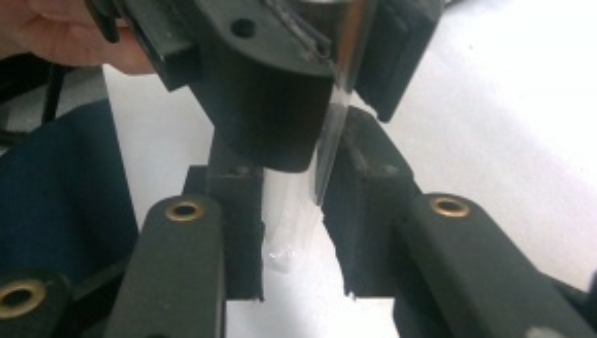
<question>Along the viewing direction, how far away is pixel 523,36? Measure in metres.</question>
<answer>Around 0.258 m.</answer>
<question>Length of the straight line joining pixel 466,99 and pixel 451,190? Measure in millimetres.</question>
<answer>My estimate is 57 mm.</answer>
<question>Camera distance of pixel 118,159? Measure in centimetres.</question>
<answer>It's about 33.0 cm away.</answer>
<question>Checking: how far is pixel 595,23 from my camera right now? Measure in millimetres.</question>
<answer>About 253 mm from the camera.</answer>
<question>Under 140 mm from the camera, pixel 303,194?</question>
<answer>yes</answer>
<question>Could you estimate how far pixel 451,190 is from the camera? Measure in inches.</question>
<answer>The depth is 8.3 in.</answer>
